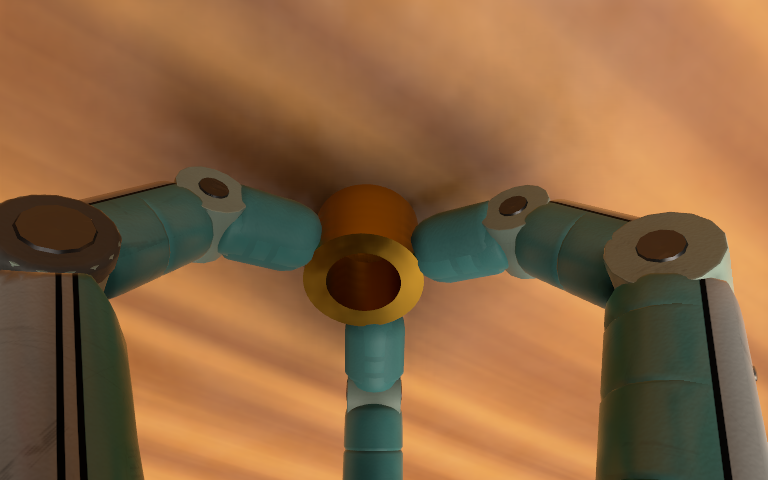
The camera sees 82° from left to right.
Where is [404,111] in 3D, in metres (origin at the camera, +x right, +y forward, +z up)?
(0.005, 0.116, 0.034)

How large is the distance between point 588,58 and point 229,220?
95 millimetres

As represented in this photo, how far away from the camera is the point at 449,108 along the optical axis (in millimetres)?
116

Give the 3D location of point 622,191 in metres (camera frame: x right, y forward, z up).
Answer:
(0.070, 0.130, 0.014)

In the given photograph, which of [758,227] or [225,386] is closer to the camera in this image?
[758,227]

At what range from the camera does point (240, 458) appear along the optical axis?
0.21 meters

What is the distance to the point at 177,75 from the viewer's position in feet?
0.37

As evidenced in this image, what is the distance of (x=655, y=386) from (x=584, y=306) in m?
0.11

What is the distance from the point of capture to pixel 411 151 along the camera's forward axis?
0.12m

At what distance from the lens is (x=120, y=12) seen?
0.10m

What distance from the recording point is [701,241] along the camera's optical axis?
0.07 meters

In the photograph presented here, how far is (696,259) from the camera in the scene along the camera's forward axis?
67 mm

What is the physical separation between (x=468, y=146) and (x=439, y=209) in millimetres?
21

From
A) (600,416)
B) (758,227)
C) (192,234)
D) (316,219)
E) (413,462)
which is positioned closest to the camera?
(600,416)

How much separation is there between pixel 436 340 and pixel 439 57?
101mm

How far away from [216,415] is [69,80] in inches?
5.67

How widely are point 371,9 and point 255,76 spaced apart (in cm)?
3.3

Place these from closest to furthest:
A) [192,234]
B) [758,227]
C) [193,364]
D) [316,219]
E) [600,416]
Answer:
[600,416], [192,234], [316,219], [758,227], [193,364]

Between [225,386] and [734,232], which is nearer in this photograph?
[734,232]

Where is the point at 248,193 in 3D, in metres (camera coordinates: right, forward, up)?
(-0.032, 0.102, 0.011)

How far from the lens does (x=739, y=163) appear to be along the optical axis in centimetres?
12.4

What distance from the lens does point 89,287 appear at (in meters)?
0.06

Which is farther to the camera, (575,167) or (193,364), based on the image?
(193,364)
